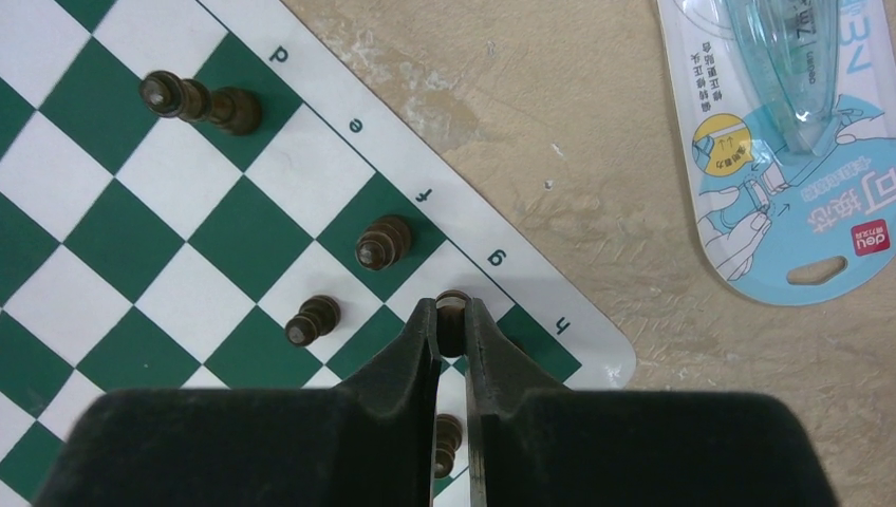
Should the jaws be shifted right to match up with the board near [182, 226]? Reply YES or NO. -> NO
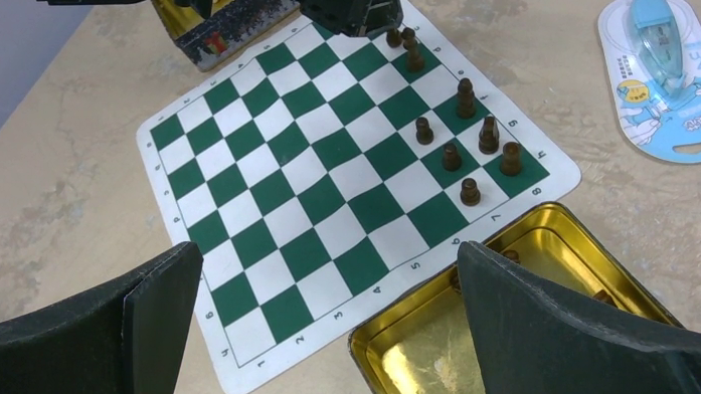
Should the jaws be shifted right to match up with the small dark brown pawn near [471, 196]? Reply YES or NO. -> YES
